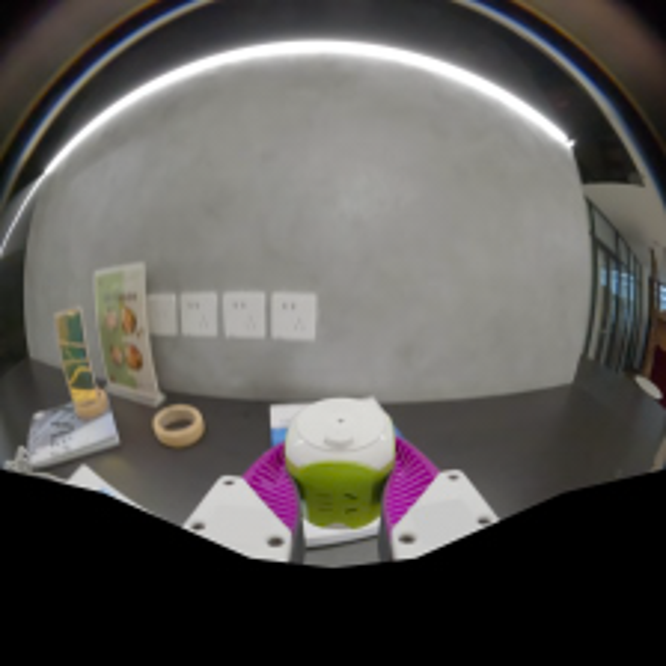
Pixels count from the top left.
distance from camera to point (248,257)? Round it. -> 0.47 m.
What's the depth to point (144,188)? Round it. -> 0.41 m.
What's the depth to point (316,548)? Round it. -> 0.21 m.
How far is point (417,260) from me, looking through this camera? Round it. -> 0.49 m.
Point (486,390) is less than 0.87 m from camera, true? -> Yes.
